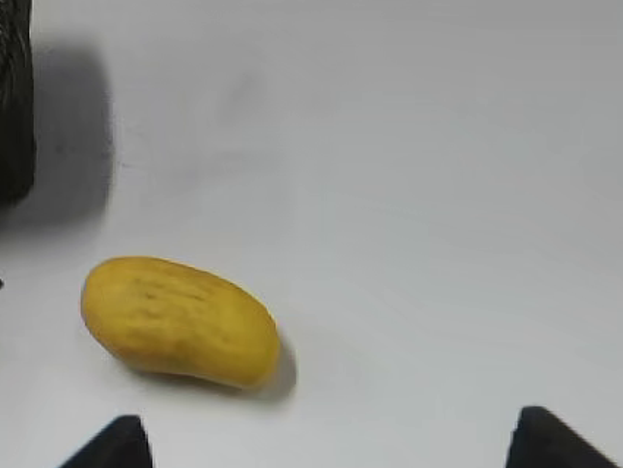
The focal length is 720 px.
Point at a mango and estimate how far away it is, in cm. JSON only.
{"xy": [170, 319], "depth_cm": 36.3}
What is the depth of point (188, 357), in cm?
36.5
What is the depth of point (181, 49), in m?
0.539
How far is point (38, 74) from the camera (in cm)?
52.9
